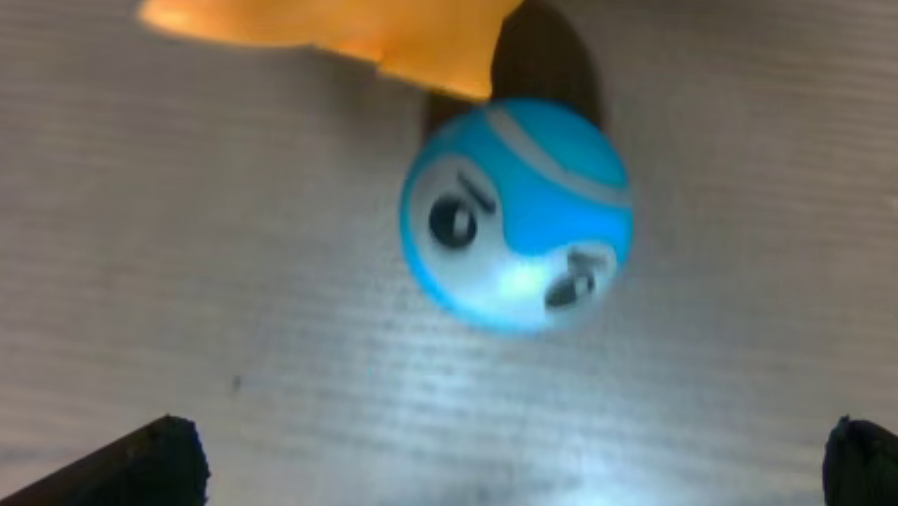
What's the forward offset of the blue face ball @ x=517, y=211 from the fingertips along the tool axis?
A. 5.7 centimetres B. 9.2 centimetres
A.
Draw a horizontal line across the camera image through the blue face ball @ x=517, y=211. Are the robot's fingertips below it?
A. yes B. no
A.
